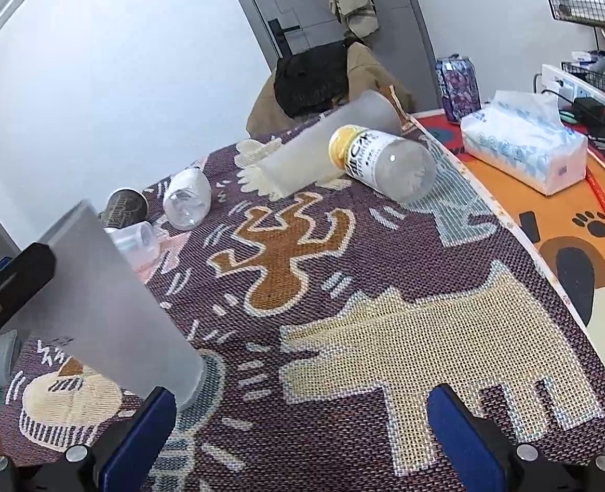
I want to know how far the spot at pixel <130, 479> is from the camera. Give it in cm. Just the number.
6.3

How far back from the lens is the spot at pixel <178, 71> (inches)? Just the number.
61.1

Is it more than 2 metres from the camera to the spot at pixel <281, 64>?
no

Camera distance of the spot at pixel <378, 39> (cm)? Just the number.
145.5

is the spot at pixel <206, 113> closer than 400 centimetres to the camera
yes

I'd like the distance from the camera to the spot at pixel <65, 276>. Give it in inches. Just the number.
4.9

